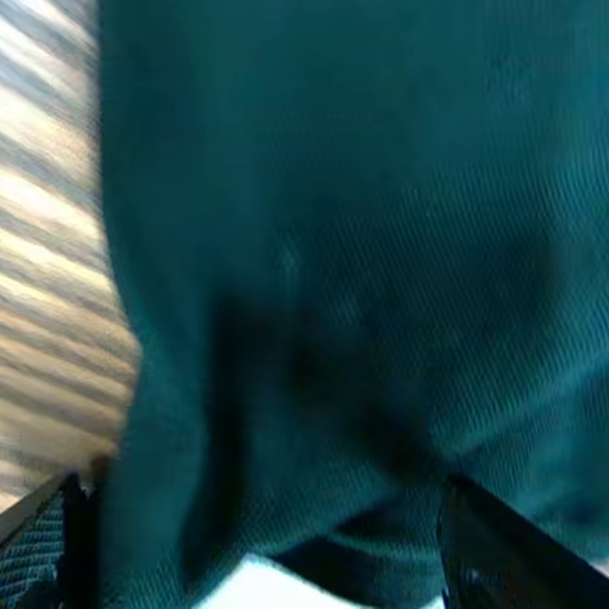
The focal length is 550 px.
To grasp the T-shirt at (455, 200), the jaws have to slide right.
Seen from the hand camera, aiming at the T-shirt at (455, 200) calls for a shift up.
